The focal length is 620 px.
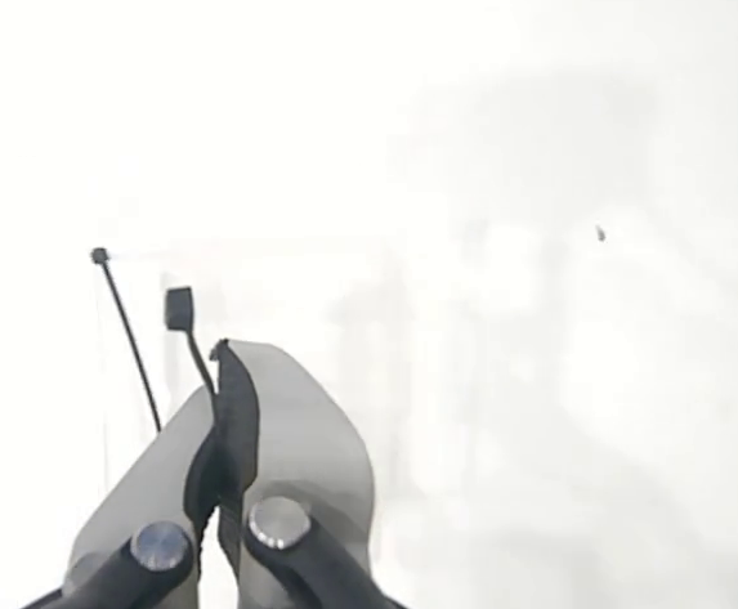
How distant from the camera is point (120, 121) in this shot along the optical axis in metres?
0.213

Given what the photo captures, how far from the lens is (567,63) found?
200 millimetres

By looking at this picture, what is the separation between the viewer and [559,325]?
202mm

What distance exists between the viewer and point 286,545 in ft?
0.230

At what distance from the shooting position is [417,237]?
0.675ft

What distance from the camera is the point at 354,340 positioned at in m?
0.208

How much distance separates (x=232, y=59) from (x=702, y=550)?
0.715 feet

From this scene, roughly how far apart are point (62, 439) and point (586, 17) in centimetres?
23.1

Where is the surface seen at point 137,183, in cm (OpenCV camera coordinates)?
(-8.6, -4.6, 21.4)

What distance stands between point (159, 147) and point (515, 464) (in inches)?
6.58

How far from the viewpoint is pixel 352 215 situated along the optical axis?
20.7 centimetres

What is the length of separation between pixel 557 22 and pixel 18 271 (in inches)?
8.09

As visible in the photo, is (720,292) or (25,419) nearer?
(720,292)

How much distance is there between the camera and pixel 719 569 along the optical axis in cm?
19.6

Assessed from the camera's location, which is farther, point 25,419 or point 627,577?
point 25,419

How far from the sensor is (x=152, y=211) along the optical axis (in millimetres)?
214

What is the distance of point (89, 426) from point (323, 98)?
0.153m

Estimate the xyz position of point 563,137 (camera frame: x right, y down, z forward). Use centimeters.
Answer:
(5.5, -4.7, 20.1)

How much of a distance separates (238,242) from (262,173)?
0.025 m

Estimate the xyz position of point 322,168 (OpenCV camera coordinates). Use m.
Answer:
(-0.017, -0.045, 0.208)
